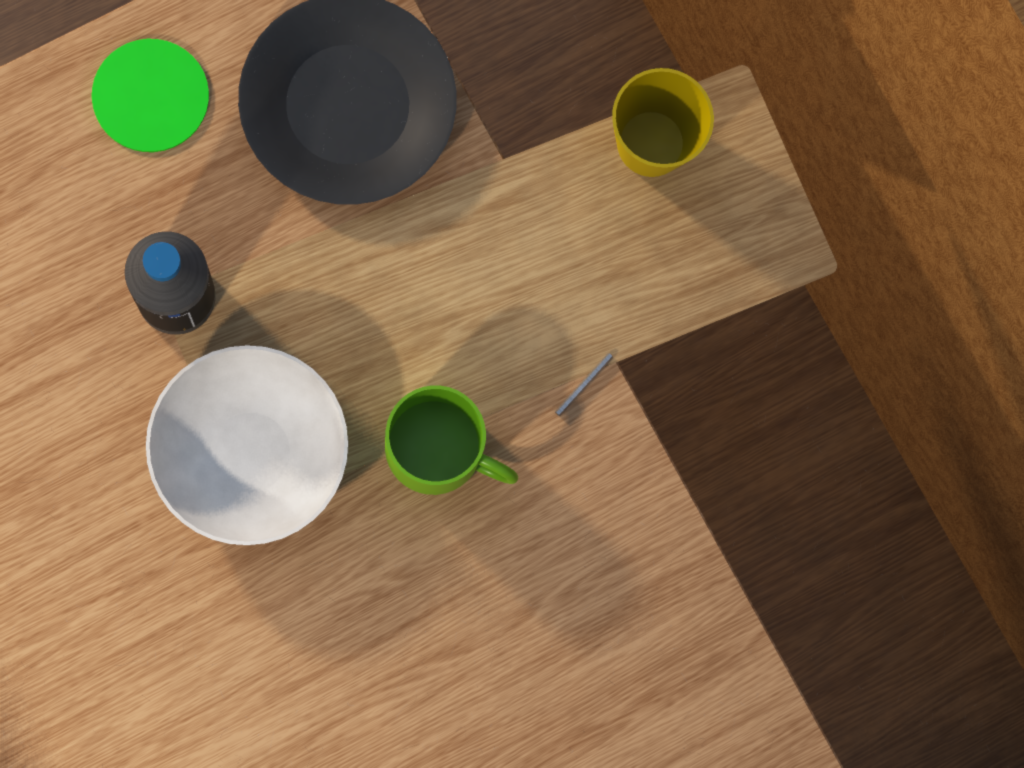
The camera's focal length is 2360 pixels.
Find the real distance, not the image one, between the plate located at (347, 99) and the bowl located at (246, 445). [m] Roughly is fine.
0.3
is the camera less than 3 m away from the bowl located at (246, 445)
yep
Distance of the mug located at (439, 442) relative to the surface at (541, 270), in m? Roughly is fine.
0.2
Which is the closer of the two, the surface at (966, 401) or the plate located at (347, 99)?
plate located at (347, 99)
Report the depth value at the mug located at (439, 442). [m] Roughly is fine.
2.1
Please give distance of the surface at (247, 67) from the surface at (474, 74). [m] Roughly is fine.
0.8
